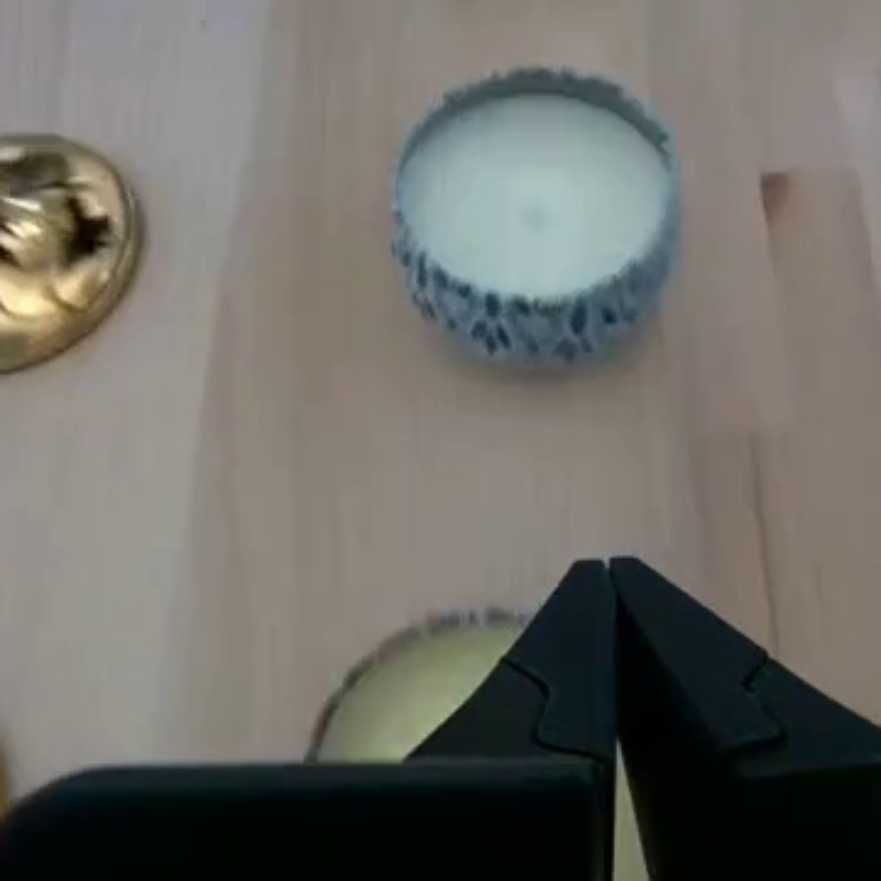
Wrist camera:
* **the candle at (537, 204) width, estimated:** 5.6 cm
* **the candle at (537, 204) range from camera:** 16.7 cm
